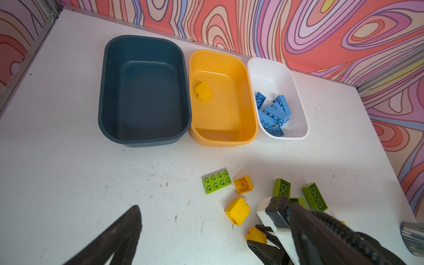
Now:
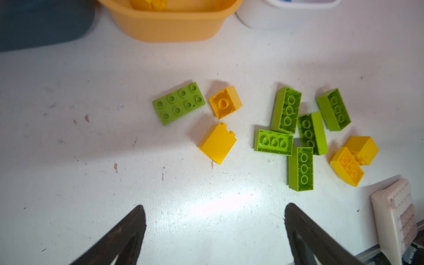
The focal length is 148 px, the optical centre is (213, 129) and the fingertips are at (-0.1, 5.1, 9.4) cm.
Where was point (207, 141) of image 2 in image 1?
[232, 208]
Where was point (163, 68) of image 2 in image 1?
[210, 159]
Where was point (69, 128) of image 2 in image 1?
[157, 189]
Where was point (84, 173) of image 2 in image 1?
[158, 219]
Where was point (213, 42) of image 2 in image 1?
[237, 147]
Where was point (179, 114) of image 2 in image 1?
[217, 188]
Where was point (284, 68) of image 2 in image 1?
[279, 165]
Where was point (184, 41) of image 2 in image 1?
[223, 147]
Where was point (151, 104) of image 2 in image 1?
[201, 179]
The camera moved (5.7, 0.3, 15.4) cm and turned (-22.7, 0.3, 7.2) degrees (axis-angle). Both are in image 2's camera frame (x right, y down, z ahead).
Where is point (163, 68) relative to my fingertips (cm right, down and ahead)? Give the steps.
In image 1: (210, 159)
Lens distortion: small
With the camera's turn undone = (210, 159) rotated by (22.7, -0.3, -7.2) degrees = (209, 100)
Parallax in x = 209 − 163 = 46 px
Pixels from centre = 209 − 213 = -4 px
Depth = (focal length × move right − pixels from centre × move ahead) ÷ parallax = (148 × 5.7 − (-4) × 15.4) ÷ 46 = (843.6 − (-61.6)) ÷ 46 = 905.2 ÷ 46 = 19.7 cm
Right of the camera ≈ -6.6 cm
Down from the camera ≈ -7.6 cm
Offset = (right, down, depth) − fingertips = (-6.6, -7.6, 19.7) − (-0.1, 5.1, 9.4) = (-6.5, -12.7, 10.3) cm
Between the fingers? no
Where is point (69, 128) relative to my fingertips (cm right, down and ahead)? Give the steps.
In image 1: (157, 189)
Lens distortion: small
With the camera's turn undone = (157, 189) rotated by (22.7, -0.3, -7.2) degrees = (164, 133)
Parallax in x = 164 − 69 = 95 px
Pixels from centre = 164 − 213 = -49 px
Depth = (focal length × move right − pixels from centre × move ahead) ÷ parallax = (148 × 5.7 − (-49) × 15.4) ÷ 95 = (843.6 − (-754.6)) ÷ 95 = 1598.2 ÷ 95 = 16.8 cm
Right of the camera = (x − centre x) × depth ÷ focal length = (69 − 213) × 16.8 ÷ 148 = -16.3 cm
Down from the camera = (y − centre y) × depth ÷ focal length = (128 − 129) × 16.8 ÷ 148 = -0.1 cm
Offset = (right, down, depth) − fingertips = (-16.3, -0.1, 16.8) − (-0.1, 5.1, 9.4) = (-16.2, -5.2, 7.4) cm
Between the fingers? no
